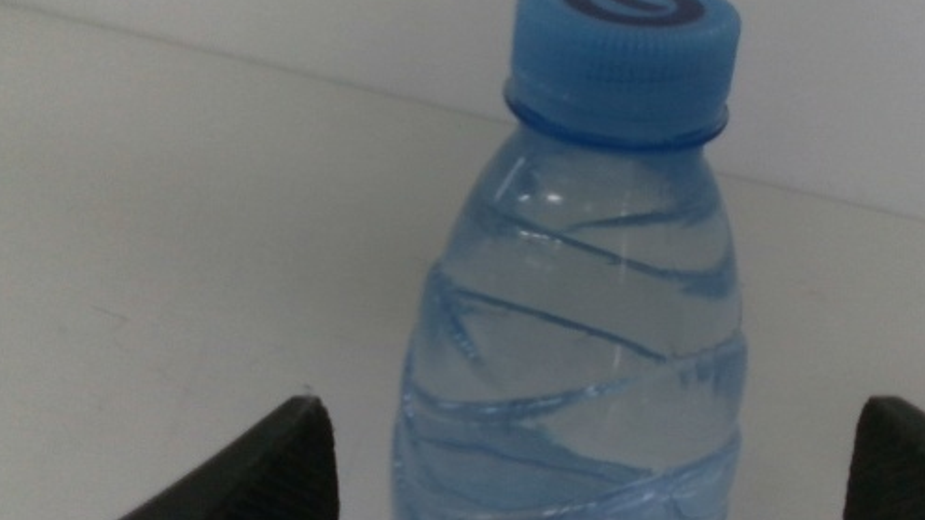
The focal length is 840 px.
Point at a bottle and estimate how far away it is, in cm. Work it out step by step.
Pixel: (593, 291)
Opposite edges: (431, 271), (735, 271)
Apparent size = 735 − 431 = 304 px
True size ≈ 12.6 cm
Depth = focal length × true size ÷ apparent size = 840 × 12.6 ÷ 304 = 34.8 cm
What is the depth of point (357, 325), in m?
0.300
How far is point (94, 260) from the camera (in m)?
0.318
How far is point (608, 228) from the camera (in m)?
0.373
